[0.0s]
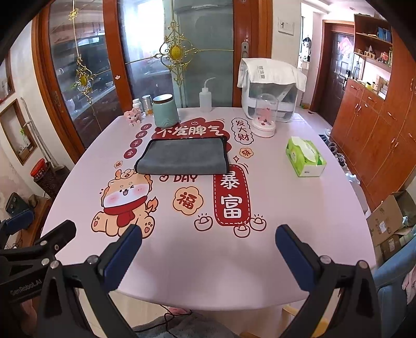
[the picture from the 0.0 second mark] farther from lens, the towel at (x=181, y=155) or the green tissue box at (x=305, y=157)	the towel
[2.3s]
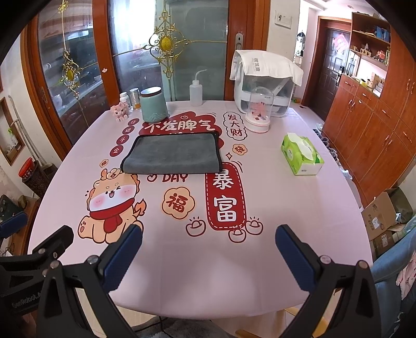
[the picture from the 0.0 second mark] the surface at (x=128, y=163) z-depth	52.7 cm
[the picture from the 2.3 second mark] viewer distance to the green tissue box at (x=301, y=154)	40.6 cm
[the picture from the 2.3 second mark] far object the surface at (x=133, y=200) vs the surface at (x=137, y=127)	the surface at (x=137, y=127)
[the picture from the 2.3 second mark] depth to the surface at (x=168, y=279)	26.6 cm
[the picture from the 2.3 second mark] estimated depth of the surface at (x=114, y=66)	58.7 cm
